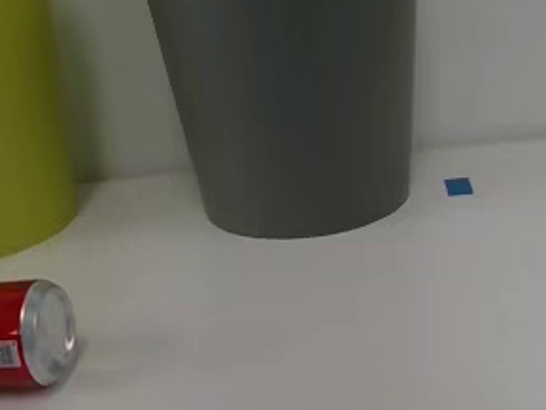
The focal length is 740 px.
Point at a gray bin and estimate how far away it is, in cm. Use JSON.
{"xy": [288, 36], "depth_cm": 44.3}
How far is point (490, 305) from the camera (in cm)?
39.4
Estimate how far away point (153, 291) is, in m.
0.456
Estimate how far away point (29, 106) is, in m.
0.527
